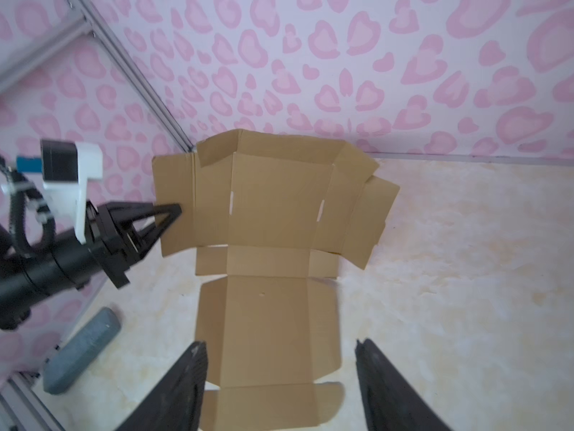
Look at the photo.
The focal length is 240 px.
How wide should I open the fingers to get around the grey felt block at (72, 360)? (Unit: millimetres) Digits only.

67

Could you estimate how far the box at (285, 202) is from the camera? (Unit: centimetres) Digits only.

36.9

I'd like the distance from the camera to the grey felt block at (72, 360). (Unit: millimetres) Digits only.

501

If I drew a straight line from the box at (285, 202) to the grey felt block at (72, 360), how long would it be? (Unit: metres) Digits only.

0.549

